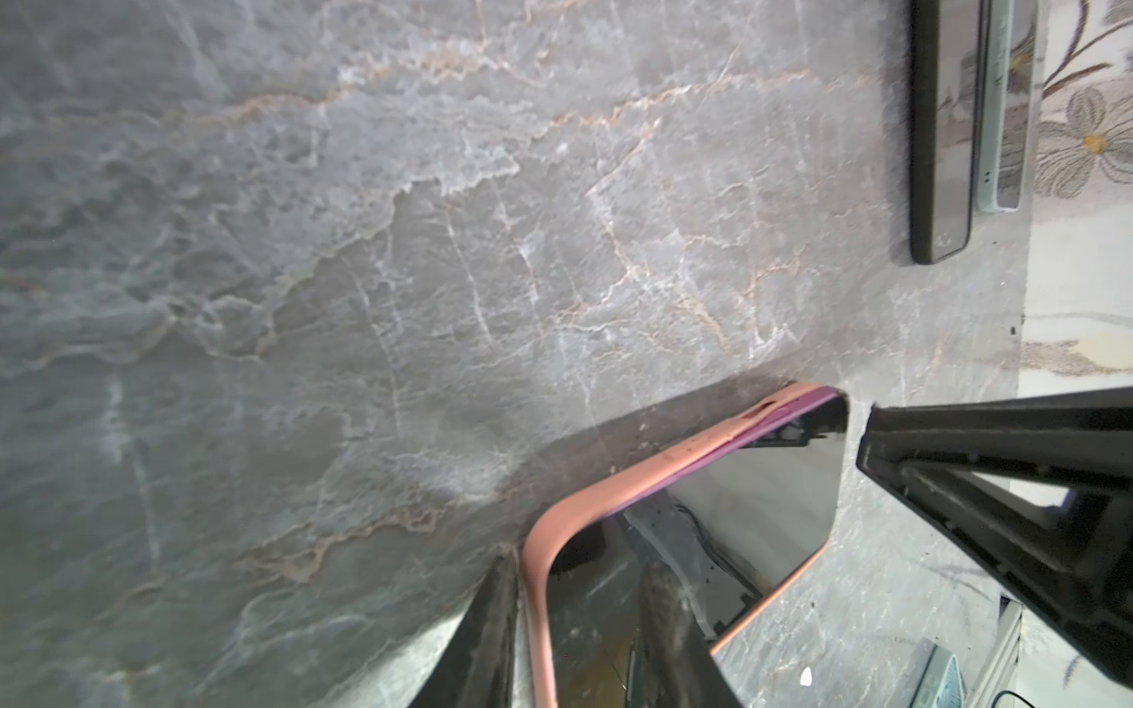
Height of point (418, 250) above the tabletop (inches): 0
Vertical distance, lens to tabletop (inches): 4
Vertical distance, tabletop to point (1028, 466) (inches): 3
